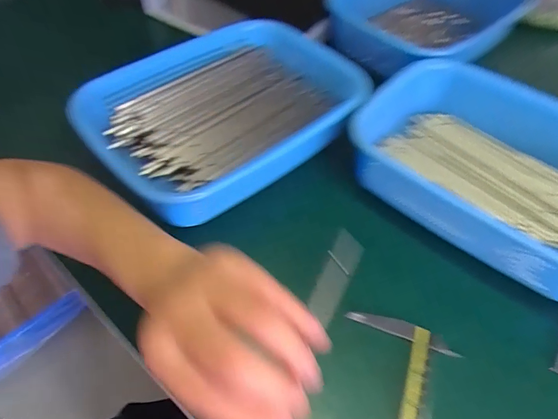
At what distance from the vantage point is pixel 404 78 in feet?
1.403

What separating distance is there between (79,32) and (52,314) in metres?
0.623

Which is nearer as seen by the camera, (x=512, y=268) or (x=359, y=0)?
(x=512, y=268)

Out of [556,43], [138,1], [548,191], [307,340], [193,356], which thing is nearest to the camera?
[193,356]

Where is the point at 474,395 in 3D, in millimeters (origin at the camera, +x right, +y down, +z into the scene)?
(187, 178, 364)

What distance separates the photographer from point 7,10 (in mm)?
606

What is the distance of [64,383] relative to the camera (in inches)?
32.77

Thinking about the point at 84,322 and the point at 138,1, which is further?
the point at 84,322

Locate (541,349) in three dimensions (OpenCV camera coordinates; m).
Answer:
(0.240, 0.129, 0.351)

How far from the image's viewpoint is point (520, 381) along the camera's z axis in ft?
1.164

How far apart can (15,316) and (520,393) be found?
1082 millimetres

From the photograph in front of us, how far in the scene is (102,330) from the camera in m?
0.883

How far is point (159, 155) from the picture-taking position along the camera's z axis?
0.392 m

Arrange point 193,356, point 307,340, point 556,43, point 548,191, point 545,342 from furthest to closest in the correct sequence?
point 556,43 > point 548,191 > point 545,342 > point 307,340 > point 193,356

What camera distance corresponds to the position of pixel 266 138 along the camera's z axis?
1.347 ft

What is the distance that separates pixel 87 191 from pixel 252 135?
18.7 cm

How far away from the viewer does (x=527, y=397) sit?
0.351 m

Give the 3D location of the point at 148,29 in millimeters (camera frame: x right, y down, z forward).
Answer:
(-202, -276, 577)

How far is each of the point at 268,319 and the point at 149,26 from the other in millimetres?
551

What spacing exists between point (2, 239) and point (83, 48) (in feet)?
1.819

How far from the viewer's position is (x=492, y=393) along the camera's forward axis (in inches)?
14.19

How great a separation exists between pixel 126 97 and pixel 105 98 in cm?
2.4
